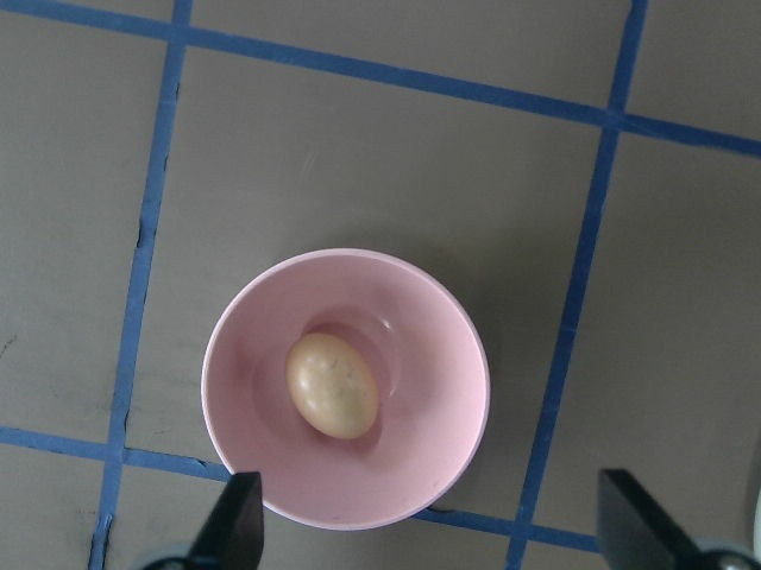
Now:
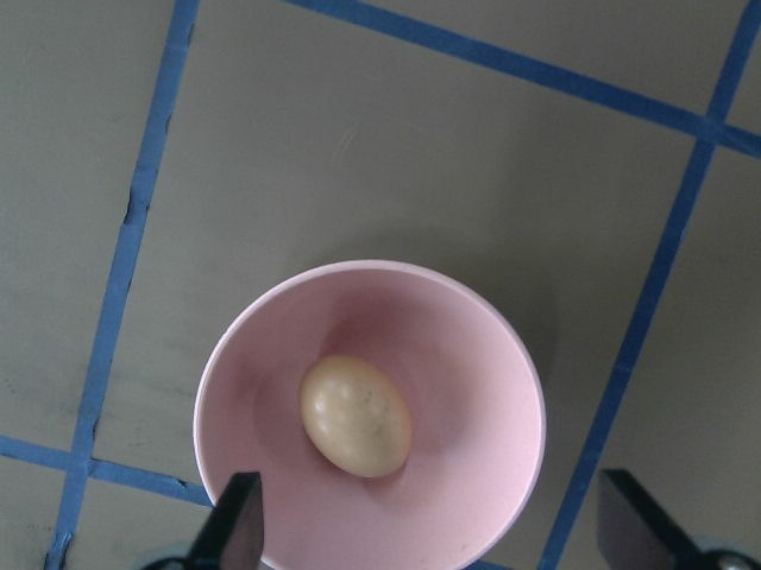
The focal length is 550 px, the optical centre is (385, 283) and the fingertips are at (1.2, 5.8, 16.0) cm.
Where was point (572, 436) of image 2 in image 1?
[533, 393]
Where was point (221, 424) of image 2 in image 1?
[226, 406]
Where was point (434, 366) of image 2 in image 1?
[398, 339]
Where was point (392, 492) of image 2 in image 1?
[372, 452]
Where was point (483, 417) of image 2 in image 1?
[443, 379]
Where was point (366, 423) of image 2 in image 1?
[340, 392]
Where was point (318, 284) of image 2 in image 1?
[291, 273]
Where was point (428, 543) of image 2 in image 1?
[404, 489]
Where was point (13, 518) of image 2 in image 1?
[63, 505]
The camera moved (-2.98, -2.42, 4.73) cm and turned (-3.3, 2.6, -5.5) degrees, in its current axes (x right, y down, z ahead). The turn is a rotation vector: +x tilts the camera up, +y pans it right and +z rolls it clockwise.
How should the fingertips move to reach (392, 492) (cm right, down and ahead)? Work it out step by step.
Match in image 1: (372, 452)
Lens distortion: small
Corrected for the turn = (372, 452) rotated by (3.3, -2.6, 5.5) degrees = (333, 415)
Parallax in y = 415 - 492 = -77 px
Pixels from centre = 415 - 283 = 132 px
Depth = (focal length · move down - pixels from centre · move ahead) / parallax = (550 · (-2.42) - 132 · 4.73) / (-77) = (-1331 - 624.36) / (-77) = -1955.36 / (-77) = 25.4 cm
Right of the camera = (x - centre x) · depth / focal length = (392 - 385) · 25.4 / 550 = 0.3 cm
Down from the camera = (y - centre y) · depth / focal length = (492 - 283) · 25.4 / 550 = 9.7 cm
From the fingertips = (right, down, depth) - fingertips = (0.3, 9.7, 25.4) - (1.2, 5.8, 16.0) = (-0.9, 3.9, 9.4) cm
Between the fingers? no
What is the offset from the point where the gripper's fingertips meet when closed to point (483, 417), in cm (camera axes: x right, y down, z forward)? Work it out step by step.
Match in image 1: (443, 379)
Lens distortion: small
Corrected for the turn = (443, 379) rotated by (3.3, -2.6, 5.5) degrees = (410, 350)
Parallax in x = 410 - 483 = -73 px
Pixels from centre = 410 - 385 = 25 px
Depth = (focal length · move right - pixels from centre · move ahead) / parallax = (550 · (-2.98) - 25 · 4.73) / (-73) = (-1639 - 118.25) / (-73) = -1757.25 / (-73) = 24.1 cm
Right of the camera = (x - centre x) · depth / focal length = (483 - 385) · 24.1 / 550 = 4.3 cm
Down from the camera = (y - centre y) · depth / focal length = (417 - 283) · 24.1 / 550 = 5.9 cm
From the fingertips = (right, down, depth) - fingertips = (4.3, 5.9, 24.1) - (1.2, 5.8, 16.0) = (3.1, 0.1, 8.1) cm
Between the fingers? no
